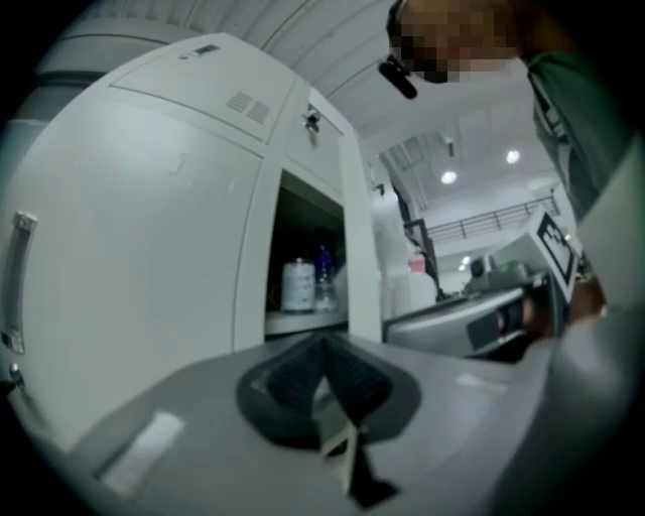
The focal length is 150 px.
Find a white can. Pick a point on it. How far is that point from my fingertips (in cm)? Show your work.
Where the fingertips would meet: pixel (333, 328), depth ≈ 11.0 cm
White can: pixel (298, 273), depth ≈ 30.1 cm
Forward = object depth - fingertip depth = 30.1 - 11.0 = 19.1 cm
Right of the fingertips ≈ -5.7 cm
Down from the fingertips ≈ -2.3 cm
Distance = √(forward² + right² + down²) = √(19.1² + (-5.7)² + (-2.3)²) = 20.1 cm
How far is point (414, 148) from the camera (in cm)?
356.7
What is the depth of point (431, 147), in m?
3.451
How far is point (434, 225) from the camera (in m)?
5.069
